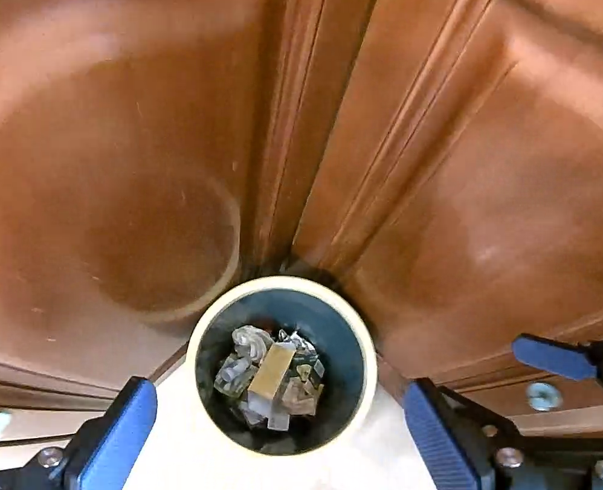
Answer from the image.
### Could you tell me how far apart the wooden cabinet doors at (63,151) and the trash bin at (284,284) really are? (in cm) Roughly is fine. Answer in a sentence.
Measured in 3D, the distance from the wooden cabinet doors at (63,151) to the trash bin at (284,284) is 36 cm.

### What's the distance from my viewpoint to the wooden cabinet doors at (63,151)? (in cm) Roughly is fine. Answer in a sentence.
Looking through the camera, the wooden cabinet doors at (63,151) are about 13 cm away.

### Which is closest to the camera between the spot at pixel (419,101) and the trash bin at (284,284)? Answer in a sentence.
Of the spot at pixel (419,101) and the trash bin at (284,284), the one in front from the camera's view is the spot at pixel (419,101).

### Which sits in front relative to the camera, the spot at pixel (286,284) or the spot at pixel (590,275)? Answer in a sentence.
Measured from the camera, the closer of the spot at pixel (286,284) and the spot at pixel (590,275) is the spot at pixel (590,275).

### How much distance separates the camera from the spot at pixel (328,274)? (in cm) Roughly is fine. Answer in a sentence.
By my estimate, the spot at pixel (328,274) is 50 cm from the camera.

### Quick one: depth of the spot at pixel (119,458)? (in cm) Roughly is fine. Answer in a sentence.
From the lens, the spot at pixel (119,458) is about 8 cm away.

